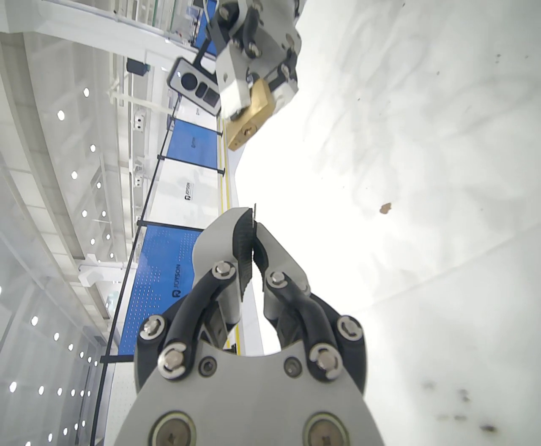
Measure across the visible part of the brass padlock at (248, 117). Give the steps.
Real size ≈ 4.8 cm
Edge pixels: (228, 147), (269, 89)
Size in pixels = √((269 - 228)² + (147 - 89)²) = 71 px
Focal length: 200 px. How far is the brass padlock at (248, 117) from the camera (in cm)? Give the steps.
Depth = focal length × real size / size in pixels = 200 × 4.8 / 71 = 13.5 cm
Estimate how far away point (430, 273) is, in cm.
17.2
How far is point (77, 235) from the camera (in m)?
4.73
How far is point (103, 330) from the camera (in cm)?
523.9
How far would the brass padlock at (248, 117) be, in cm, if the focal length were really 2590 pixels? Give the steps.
Depth = focal length × real size / size in pixels = 2590 × 4.8 / 71 = 175.1 cm
